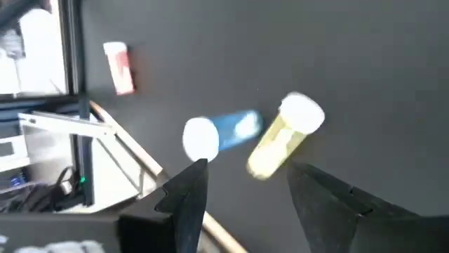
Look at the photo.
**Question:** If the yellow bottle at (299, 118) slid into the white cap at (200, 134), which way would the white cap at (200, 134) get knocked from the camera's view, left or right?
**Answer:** left

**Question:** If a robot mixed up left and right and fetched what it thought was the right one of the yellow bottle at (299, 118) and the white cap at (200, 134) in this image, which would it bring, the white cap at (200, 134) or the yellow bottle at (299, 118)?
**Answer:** the white cap

